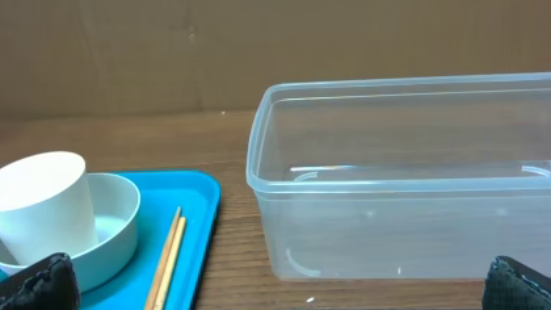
**Question:** When listing objects in order starting from the image's left edge, does the white cup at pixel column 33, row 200 come after or before the gripper?
**Answer:** Before

**Question:** Viewed in portrait after an anticlockwise quarter-turn, does the white cup lie toward the bottom or top?
**Answer:** Bottom

